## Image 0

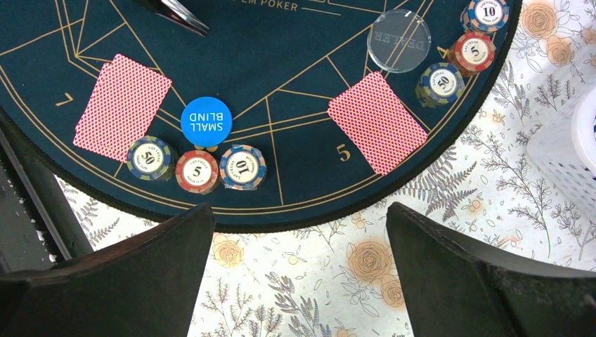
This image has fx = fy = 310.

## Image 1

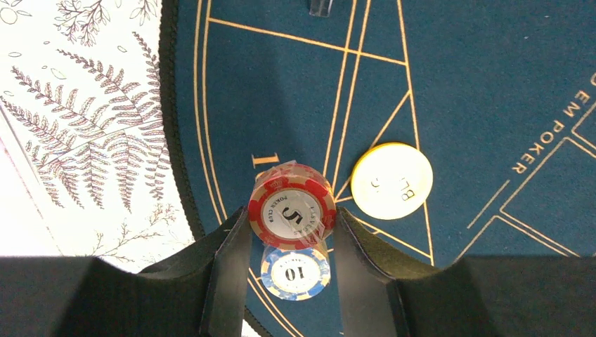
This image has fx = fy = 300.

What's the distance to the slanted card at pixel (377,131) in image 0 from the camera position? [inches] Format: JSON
{"value_in": 12.0}
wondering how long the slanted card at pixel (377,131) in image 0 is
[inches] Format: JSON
{"value_in": 3.5}
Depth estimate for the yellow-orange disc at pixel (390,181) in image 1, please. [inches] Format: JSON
{"value_in": 7.3}
